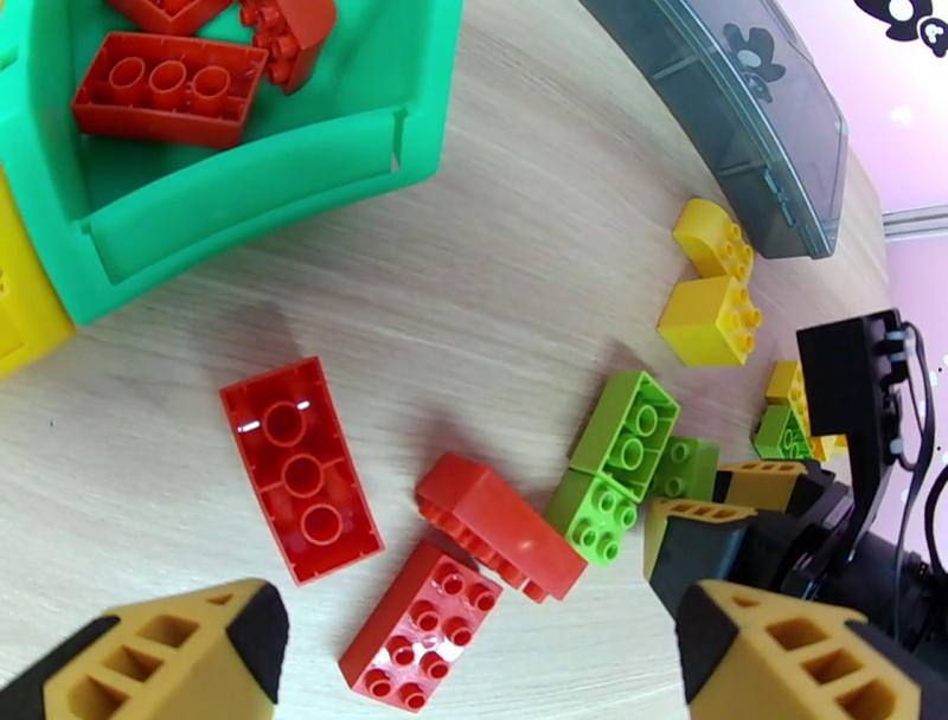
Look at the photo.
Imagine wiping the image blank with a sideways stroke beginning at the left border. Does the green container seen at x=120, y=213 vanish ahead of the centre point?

yes

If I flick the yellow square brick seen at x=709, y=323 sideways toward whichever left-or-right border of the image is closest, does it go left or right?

right

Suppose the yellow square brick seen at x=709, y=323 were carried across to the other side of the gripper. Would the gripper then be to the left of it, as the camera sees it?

no

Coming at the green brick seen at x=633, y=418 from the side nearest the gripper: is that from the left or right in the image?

left

